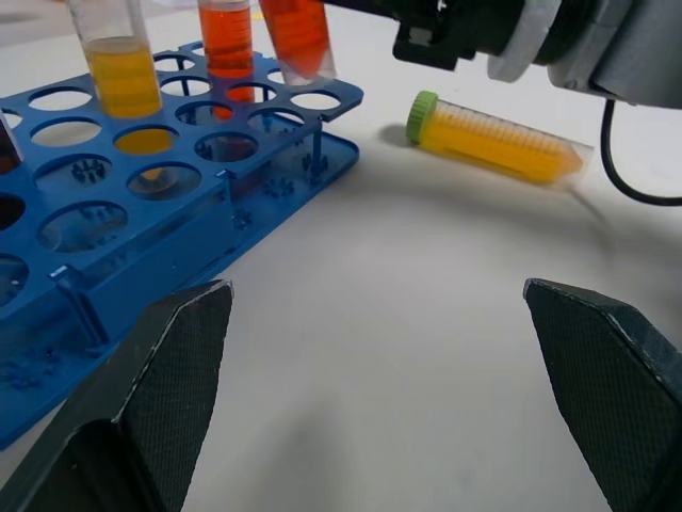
The depth of the green cap at pixel (422, 116) is 27.5 centimetres.
Between the point at (587, 456) and the point at (661, 67), the nearer to the camera turns out to be the point at (587, 456).
The point at (517, 227) is farther from the camera than the point at (207, 191) by 7.2 centimetres.
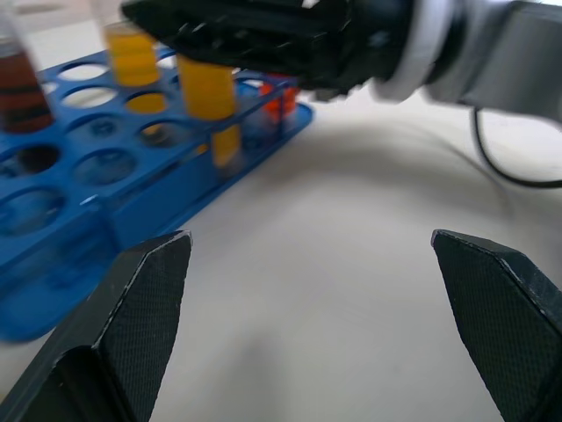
The depth of the rack at pixel (79, 176) is 15.9 centimetres.
Between the point at (27, 71) and the point at (432, 20), the nearer to the camera turns out to be the point at (432, 20).
The point at (167, 96) is farther from the camera than the point at (52, 225) by 7.7 centimetres.
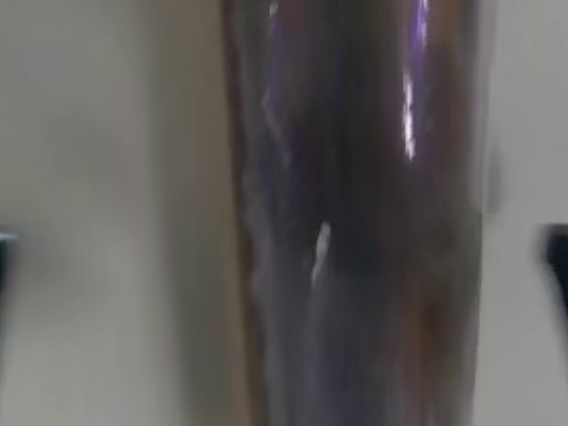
The depth of the dark purplish-brown test tube at pixel (359, 245) is 8.6 centimetres.
Between the point at (326, 79) and the point at (554, 297), the nearer to the camera turns out to be the point at (326, 79).
